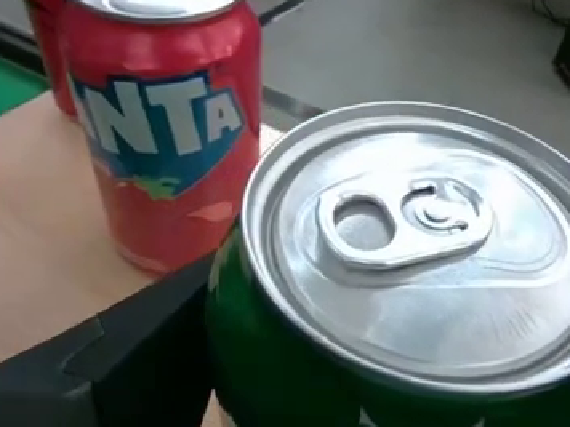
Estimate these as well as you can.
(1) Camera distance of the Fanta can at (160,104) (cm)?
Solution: About 16.6 cm.
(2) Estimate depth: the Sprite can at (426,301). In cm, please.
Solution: It's roughly 6.6 cm from the lens.
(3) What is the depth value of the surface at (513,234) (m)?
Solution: 0.073 m from the camera.
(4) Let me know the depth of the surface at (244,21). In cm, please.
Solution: Roughly 16.8 cm.
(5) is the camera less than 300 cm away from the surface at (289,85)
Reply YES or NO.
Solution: YES
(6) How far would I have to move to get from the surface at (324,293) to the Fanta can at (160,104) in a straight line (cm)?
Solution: 11.6 cm
